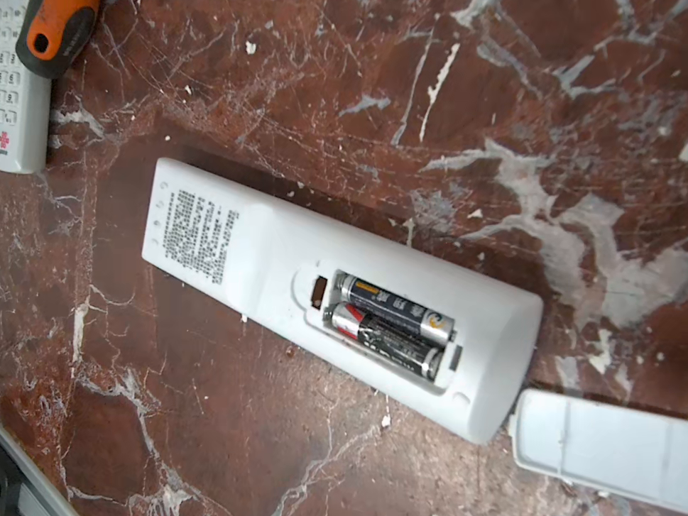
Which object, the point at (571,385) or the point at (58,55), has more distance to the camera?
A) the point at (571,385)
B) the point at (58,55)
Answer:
B)
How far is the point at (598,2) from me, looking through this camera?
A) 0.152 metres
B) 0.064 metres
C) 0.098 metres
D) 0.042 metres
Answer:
A)
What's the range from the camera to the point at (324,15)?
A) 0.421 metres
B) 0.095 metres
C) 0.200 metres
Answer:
C)
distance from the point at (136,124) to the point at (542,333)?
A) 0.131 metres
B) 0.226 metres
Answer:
B)
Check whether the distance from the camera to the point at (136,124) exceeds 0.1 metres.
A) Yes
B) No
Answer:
A)
